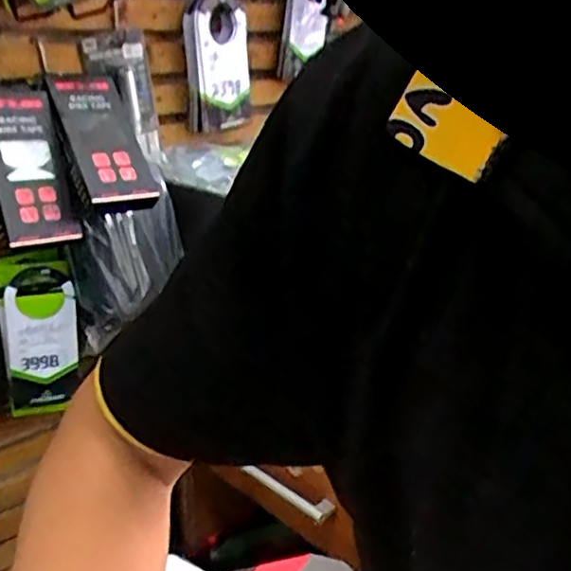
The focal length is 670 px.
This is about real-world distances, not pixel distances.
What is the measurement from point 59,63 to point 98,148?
149 millimetres

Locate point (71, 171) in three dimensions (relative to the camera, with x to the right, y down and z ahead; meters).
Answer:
(-0.286, -0.152, 0.900)

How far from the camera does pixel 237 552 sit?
1.22 m

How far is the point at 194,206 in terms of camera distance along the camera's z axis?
1.03 metres

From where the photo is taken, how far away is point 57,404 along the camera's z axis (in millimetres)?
998

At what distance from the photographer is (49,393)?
98.1 centimetres

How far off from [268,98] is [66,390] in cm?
61.8

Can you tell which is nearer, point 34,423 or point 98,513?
point 98,513

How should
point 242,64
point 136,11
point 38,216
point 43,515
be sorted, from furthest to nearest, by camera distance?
point 242,64 > point 136,11 > point 38,216 > point 43,515

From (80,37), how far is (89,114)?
0.14 metres

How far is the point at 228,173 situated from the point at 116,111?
0.21 m

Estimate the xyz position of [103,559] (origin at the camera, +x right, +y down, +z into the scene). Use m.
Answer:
(-0.095, 0.143, 0.347)

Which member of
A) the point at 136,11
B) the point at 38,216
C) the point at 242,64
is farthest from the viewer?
the point at 242,64

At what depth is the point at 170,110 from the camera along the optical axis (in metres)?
1.11

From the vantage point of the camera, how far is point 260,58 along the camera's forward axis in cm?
119.9

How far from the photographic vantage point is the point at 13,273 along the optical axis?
93.9cm

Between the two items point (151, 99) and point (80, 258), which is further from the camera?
point (151, 99)

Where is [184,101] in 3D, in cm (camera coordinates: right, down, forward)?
(-16.8, -30.4, 112.0)

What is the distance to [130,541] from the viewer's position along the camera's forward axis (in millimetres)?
359

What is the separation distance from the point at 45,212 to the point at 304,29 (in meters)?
0.64

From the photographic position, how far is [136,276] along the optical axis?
3.172 feet

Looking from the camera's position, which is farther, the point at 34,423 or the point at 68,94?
the point at 34,423

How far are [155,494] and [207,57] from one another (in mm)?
891
